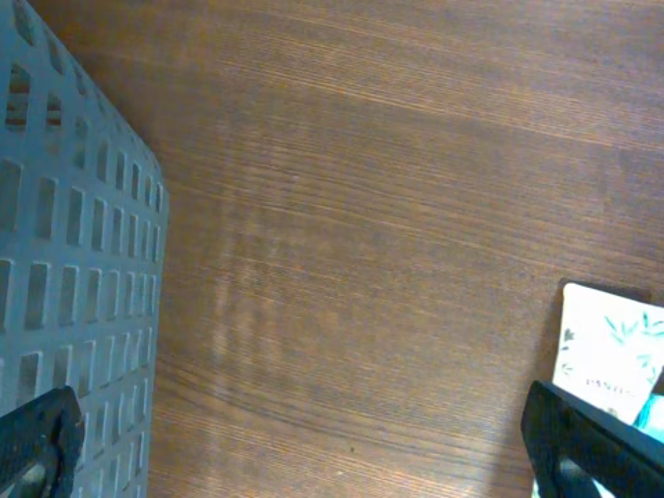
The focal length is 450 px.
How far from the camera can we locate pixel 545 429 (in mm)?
88

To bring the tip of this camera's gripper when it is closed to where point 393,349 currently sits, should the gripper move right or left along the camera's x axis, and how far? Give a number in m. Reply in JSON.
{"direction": "right", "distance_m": 0.054}

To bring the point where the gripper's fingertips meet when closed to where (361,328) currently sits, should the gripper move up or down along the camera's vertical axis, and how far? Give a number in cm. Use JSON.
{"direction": "down", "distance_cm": 2.9}

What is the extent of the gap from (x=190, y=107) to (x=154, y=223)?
116 mm

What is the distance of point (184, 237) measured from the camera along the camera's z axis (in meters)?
0.373

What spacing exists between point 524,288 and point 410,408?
5.09 inches

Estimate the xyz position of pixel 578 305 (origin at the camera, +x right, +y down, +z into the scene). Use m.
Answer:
(0.184, 0.042, 0.344)

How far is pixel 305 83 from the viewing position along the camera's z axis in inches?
15.14

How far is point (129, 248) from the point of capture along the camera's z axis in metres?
0.283

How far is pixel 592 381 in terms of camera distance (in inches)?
13.20

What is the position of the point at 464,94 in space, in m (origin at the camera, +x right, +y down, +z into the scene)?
(0.109, -0.128, 0.378)

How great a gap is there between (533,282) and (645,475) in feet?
1.025

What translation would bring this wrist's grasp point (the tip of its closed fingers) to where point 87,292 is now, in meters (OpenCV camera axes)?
(-0.119, -0.012, 0.128)

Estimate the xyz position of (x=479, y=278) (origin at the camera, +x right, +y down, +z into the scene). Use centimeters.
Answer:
(11.5, 2.3, 36.0)

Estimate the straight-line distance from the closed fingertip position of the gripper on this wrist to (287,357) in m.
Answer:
0.270

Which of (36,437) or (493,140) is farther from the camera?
(493,140)

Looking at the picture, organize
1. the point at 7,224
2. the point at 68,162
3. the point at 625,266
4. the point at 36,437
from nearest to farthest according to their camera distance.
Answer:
the point at 36,437, the point at 7,224, the point at 68,162, the point at 625,266

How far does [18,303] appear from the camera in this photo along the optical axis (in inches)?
6.35

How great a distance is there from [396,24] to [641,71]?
0.201 metres

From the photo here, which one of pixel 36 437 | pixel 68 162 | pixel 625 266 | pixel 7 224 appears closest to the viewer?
pixel 36 437

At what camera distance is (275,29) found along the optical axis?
0.392 m

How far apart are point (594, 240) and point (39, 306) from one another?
37.3 centimetres

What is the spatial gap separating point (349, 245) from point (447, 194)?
0.293ft

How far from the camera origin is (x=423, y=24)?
1.268 ft

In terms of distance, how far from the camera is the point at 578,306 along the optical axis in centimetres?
34.4

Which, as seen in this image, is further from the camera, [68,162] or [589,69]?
[589,69]
